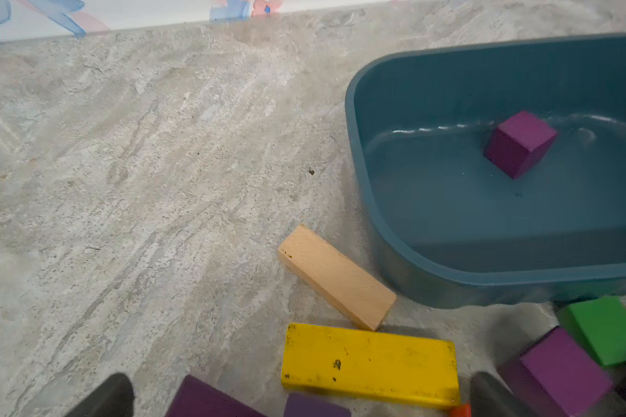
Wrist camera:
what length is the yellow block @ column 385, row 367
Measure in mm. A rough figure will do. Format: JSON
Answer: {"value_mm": 88}
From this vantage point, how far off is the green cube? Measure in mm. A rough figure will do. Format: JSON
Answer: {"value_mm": 187}
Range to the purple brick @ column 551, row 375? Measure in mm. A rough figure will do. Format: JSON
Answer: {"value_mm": 165}
